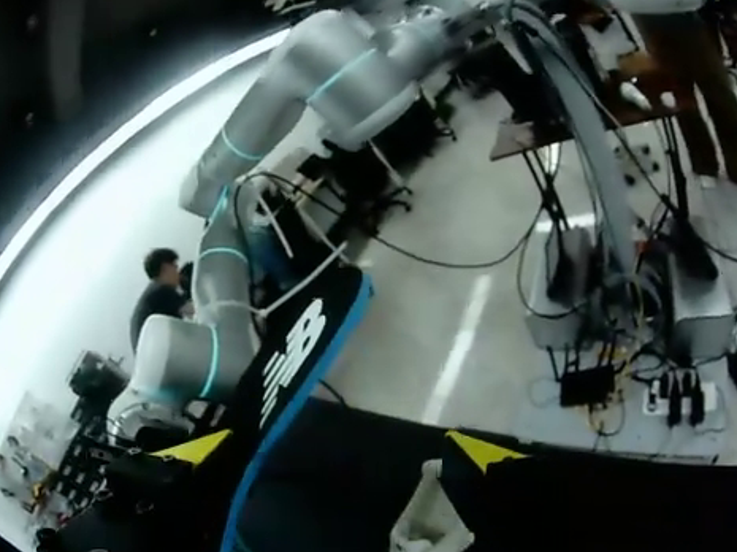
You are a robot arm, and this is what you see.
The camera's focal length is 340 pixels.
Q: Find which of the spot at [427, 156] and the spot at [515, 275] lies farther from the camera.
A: Looking at the spot at [427, 156] and the spot at [515, 275], the one further back is the spot at [427, 156].
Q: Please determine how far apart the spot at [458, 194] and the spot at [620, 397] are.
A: The distance from the spot at [458, 194] to the spot at [620, 397] is 2323 mm.
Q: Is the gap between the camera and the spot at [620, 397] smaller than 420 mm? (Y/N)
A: N
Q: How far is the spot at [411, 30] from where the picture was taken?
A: From the viewpoint of this photo, the spot at [411, 30] is 464 mm away.
